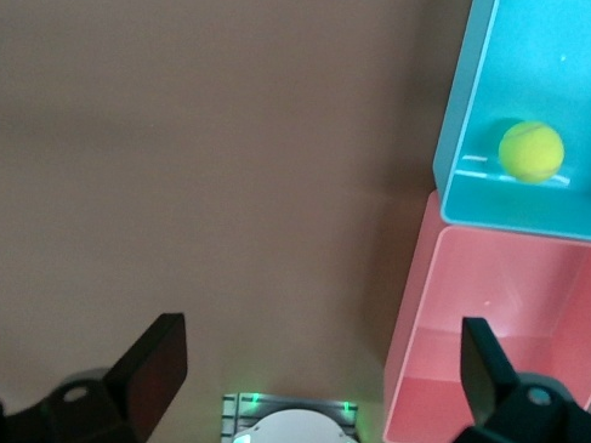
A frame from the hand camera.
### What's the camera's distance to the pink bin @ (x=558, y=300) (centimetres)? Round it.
63 centimetres

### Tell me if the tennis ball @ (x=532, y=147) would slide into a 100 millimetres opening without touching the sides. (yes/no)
yes

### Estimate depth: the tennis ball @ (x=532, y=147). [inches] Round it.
19 inches

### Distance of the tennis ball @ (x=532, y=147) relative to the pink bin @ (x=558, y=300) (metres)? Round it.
0.27 metres

